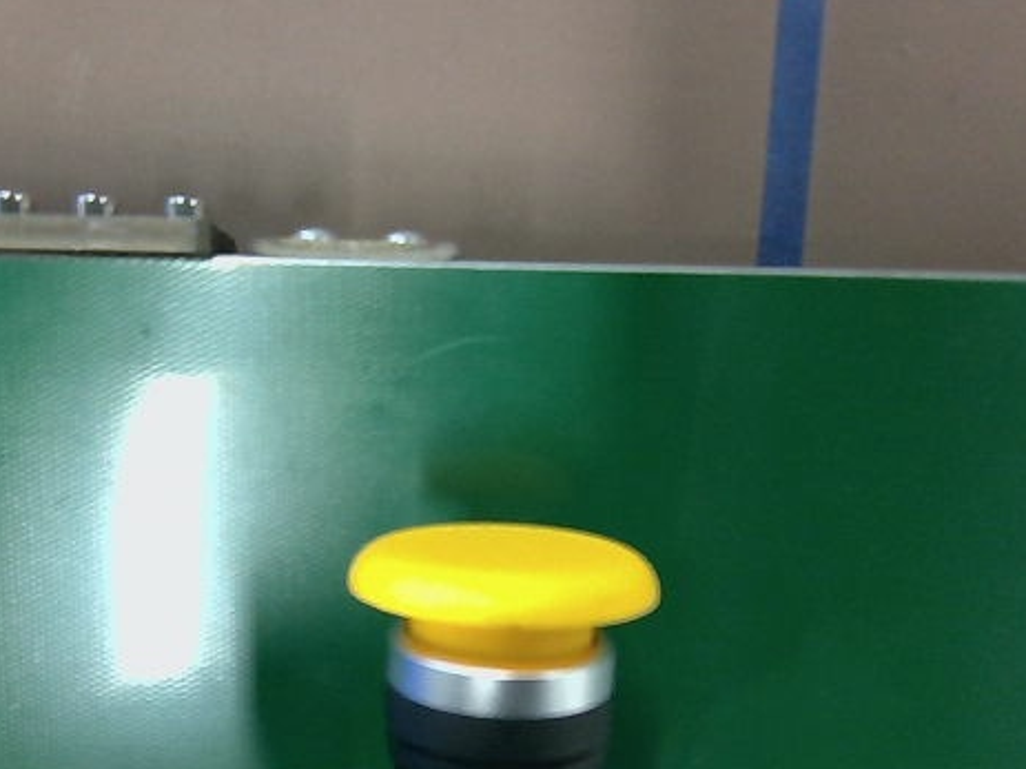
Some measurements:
What's the camera depth reading for the yellow cap?
(1) 13.5 centimetres
(2) 8.1 centimetres
1
Let me know the length of the yellow cap.
(1) 4.3 centimetres
(2) 17.6 centimetres
(3) 8.7 centimetres
1
